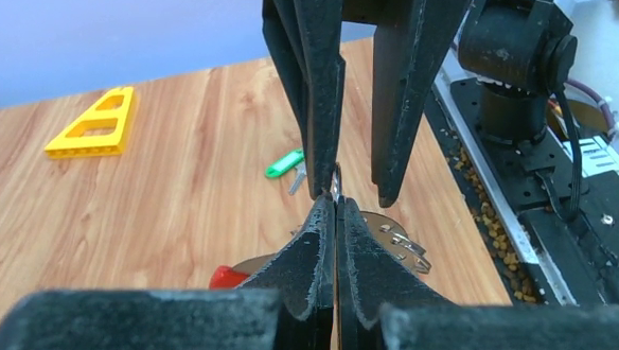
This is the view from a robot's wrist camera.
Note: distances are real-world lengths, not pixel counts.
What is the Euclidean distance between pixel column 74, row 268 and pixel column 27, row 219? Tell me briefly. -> About 10.8 cm.
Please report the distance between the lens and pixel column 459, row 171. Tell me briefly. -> About 45.6 cm from the camera.
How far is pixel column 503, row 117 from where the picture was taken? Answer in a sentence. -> I'd say 41.7 cm.
